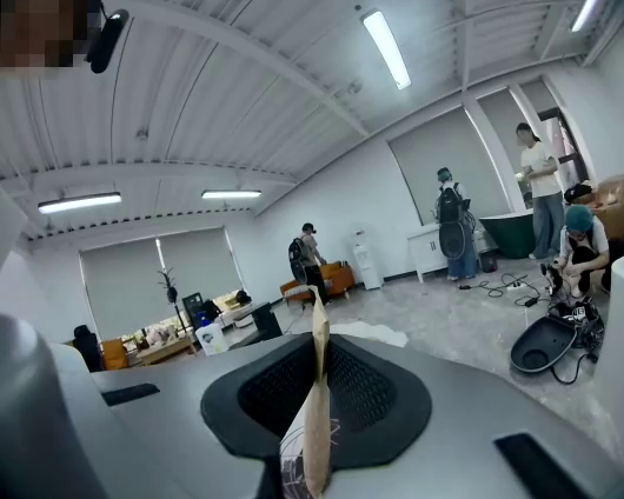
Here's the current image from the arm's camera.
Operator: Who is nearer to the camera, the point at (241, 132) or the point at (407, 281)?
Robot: point at (241, 132)
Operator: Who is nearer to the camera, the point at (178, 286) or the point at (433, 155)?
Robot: point at (433, 155)
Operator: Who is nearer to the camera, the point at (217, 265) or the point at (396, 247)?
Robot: point at (396, 247)
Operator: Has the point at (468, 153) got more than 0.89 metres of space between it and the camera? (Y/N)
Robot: Y.
